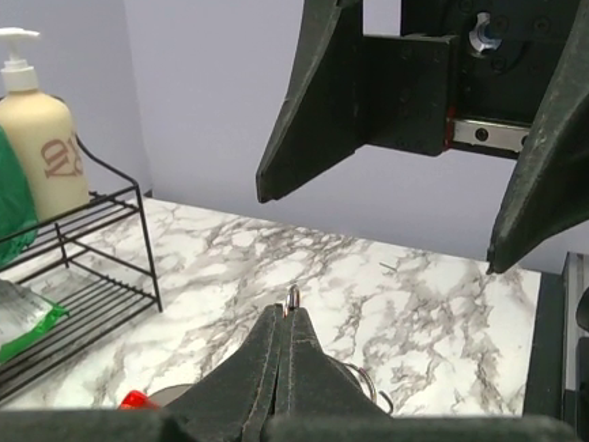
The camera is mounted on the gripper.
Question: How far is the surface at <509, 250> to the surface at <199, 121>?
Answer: 0.841 m

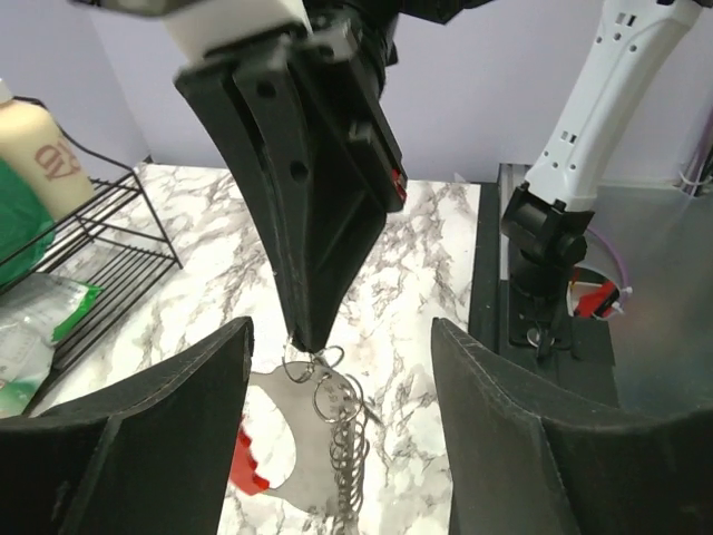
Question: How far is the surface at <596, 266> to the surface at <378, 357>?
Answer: 0.329 m

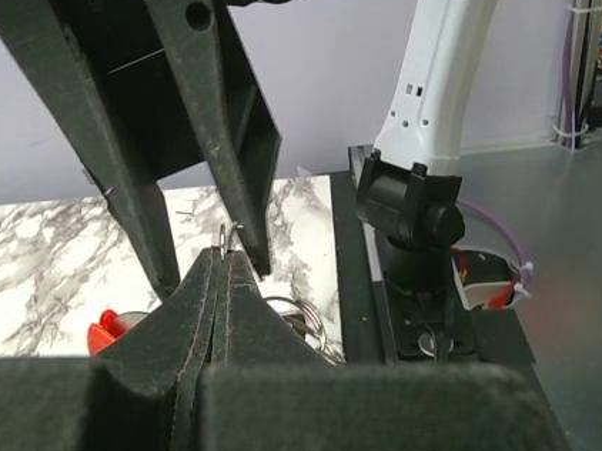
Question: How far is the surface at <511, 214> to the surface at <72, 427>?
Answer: 0.691 m

